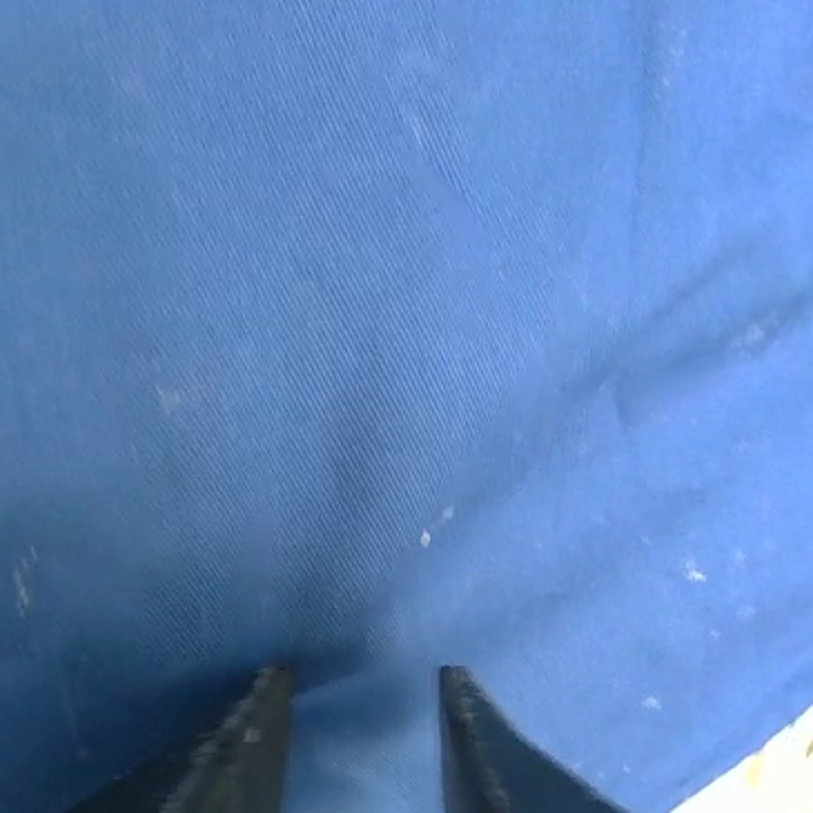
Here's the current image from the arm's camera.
Is the cloth @ <604, 350> to your left, gripper-wise? Return a boolean.
False
